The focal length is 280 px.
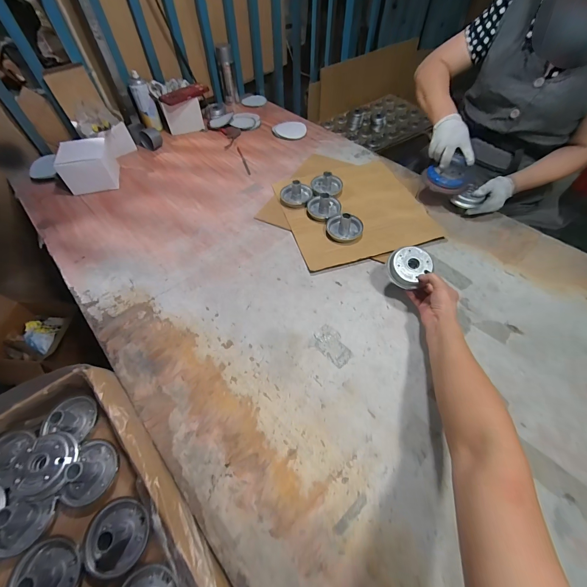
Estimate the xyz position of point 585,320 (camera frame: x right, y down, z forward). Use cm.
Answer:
(63.3, 5.8, 60.5)

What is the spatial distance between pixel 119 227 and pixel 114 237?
0.139 feet

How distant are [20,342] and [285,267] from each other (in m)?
1.145

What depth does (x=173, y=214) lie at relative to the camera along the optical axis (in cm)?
81.3

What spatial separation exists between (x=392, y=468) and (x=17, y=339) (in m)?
1.391

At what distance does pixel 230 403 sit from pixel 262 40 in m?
1.682

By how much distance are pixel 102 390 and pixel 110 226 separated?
0.499 meters

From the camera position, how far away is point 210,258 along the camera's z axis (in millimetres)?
702

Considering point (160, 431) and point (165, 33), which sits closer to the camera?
point (160, 431)

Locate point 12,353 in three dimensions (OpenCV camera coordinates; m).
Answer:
(-1.073, 0.230, 1.066)

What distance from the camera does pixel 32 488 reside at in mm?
419

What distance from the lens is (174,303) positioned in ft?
2.045

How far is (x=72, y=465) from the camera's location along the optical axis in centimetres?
43.7

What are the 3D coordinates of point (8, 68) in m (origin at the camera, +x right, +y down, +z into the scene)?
(-1.172, -0.926, 1.146)

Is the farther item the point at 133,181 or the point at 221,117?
the point at 221,117

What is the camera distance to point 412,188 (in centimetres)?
89.1

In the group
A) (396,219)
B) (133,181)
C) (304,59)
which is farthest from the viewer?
(304,59)

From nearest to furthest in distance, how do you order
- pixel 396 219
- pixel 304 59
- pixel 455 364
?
1. pixel 455 364
2. pixel 396 219
3. pixel 304 59

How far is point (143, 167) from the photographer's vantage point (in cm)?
95.5

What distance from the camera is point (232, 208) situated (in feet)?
2.704

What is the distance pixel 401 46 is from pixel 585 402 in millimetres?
2447

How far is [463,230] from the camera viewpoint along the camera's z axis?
29.88 inches

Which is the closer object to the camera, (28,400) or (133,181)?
(28,400)
